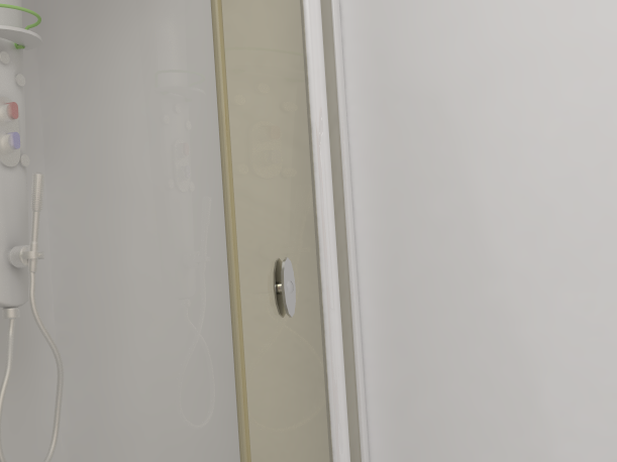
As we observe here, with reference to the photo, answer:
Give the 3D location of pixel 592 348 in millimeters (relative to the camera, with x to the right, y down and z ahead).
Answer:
(582, 240, 1786)

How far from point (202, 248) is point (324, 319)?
1.71ft

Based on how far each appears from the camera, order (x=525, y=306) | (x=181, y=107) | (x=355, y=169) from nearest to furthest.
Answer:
(x=525, y=306)
(x=355, y=169)
(x=181, y=107)

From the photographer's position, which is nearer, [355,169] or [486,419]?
[486,419]

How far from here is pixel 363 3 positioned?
2.04 m

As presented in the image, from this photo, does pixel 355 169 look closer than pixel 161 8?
Yes

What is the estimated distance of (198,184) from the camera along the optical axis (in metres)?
2.20

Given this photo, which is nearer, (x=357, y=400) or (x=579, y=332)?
(x=579, y=332)

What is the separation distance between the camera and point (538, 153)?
1853mm

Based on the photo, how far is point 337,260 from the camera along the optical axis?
1.87m

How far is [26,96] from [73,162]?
20 centimetres

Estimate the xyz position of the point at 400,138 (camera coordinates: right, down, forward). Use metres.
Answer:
(0.20, -0.20, 1.99)

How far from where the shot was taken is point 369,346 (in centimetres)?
200

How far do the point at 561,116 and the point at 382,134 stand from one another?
0.40m

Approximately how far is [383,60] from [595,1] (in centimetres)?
47

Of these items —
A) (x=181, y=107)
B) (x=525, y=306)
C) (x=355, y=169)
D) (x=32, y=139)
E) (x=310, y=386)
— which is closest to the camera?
(x=310, y=386)

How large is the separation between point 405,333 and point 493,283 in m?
0.23

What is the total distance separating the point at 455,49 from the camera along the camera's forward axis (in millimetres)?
1943

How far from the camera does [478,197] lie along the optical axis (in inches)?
75.0

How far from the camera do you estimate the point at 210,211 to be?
7.16 feet

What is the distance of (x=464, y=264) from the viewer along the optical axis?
1913 millimetres

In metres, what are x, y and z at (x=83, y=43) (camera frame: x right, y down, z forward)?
(-0.57, -0.47, 2.36)

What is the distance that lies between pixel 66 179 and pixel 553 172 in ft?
4.10
